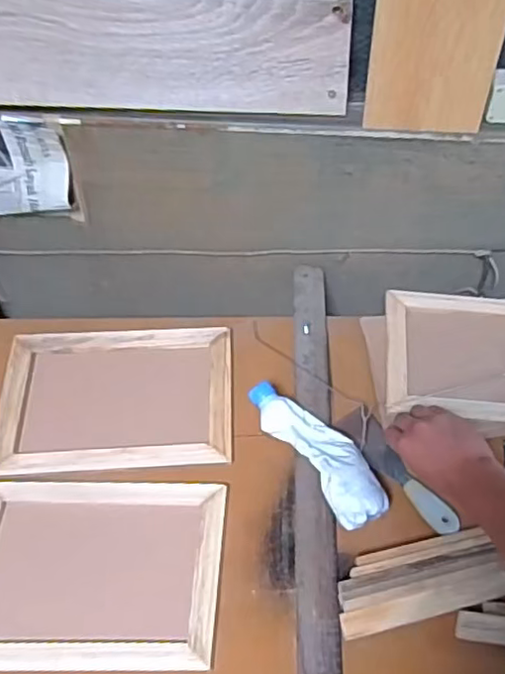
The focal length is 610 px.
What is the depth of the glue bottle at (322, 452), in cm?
78.0
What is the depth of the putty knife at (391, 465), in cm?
79.0
